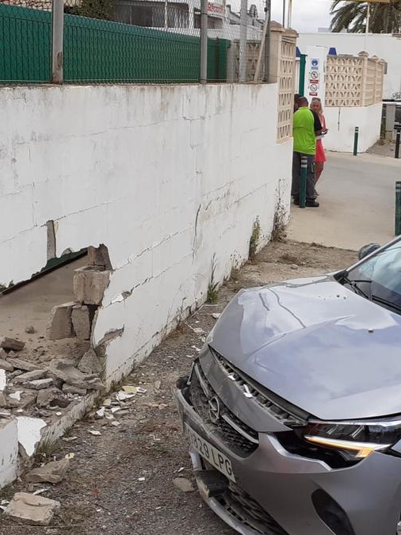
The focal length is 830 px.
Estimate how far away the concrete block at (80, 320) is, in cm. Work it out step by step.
Endpoints: (79, 304), (83, 340)
True size ~ 24.5 cm
Size in pixels = sqrt((83 - 79)**2 + (340 - 304)**2) = 36 px
Distance from the camera = focal length * true size / size in pixels = 830 * 24.5 / 36 = 564.9 cm
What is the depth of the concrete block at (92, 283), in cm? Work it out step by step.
Endpoints: (72, 281), (110, 281)
True size ~ 25.3 cm
Size in pixels = 110 - 72 = 38 px
Distance from the camera = focal length * true size / size in pixels = 830 * 25.3 / 38 = 552.6 cm
